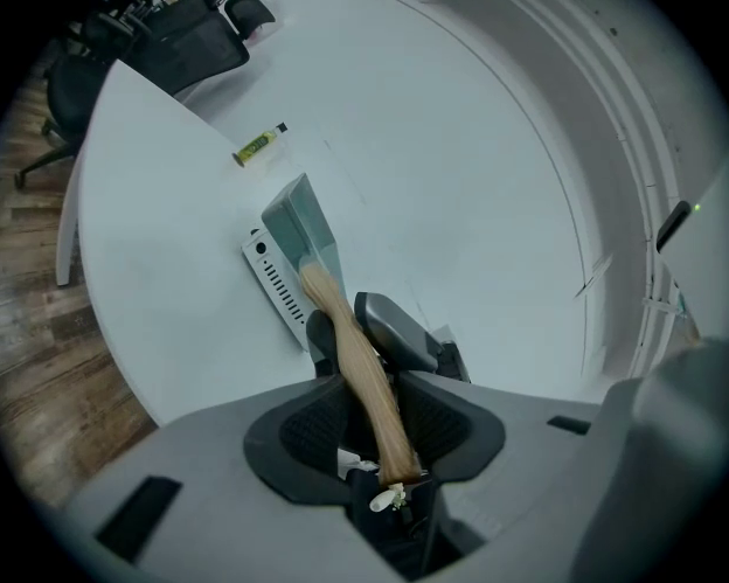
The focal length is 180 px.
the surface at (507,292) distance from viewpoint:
66.4 centimeters
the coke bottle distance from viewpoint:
can't see any coke bottle
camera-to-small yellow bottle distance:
51.2 centimeters
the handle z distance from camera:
10.3 centimeters
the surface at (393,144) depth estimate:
57.7 centimeters
